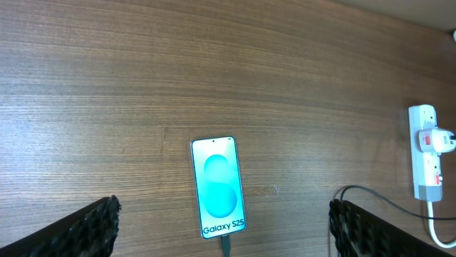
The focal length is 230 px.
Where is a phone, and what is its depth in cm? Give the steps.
Location: (214, 150)
Endpoints: (212, 138), (224, 234)
Size in the image = sqrt((224 - 212)^2 + (234 - 138)^2) = 97 px
Physical size: about 14.2 cm
Depth = focal length * physical size / size in the image = 230 * 14.2 / 97 = 33.7 cm
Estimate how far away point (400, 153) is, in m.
0.49
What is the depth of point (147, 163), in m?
0.32
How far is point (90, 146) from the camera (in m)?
0.30
